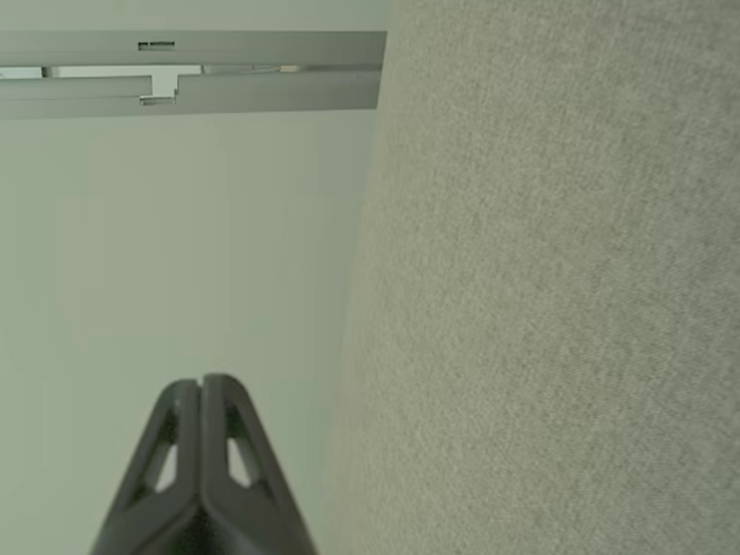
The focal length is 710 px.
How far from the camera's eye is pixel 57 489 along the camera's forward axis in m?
0.85

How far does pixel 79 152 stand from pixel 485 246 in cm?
54.3

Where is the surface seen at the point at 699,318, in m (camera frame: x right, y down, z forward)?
(0.074, 0.010, 0.189)

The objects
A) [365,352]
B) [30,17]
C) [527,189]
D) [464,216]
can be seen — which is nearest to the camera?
[527,189]

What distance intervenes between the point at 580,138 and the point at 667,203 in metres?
0.04

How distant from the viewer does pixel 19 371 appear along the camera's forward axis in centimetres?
76.2

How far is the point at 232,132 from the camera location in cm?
73.6

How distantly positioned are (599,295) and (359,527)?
0.925 ft

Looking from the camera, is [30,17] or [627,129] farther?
[30,17]

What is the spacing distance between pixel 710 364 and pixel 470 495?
0.436ft

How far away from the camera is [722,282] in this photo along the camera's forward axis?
0.601ft

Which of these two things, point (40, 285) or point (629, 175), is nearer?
point (629, 175)

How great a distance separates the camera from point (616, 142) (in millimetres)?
216

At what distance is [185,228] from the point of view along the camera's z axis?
2.507 ft

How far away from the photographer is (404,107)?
1.239ft

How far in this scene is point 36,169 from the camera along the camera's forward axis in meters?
0.69

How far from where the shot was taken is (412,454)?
13.94 inches

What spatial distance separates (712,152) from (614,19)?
0.172ft

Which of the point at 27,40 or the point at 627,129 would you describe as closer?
the point at 627,129

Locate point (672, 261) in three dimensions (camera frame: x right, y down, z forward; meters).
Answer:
(0.071, -0.003, 0.196)

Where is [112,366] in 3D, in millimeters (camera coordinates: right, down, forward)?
(-304, 106, 806)

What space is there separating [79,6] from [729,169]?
626 millimetres

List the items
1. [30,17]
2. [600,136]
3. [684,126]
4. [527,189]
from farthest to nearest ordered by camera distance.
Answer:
1. [30,17]
2. [527,189]
3. [600,136]
4. [684,126]
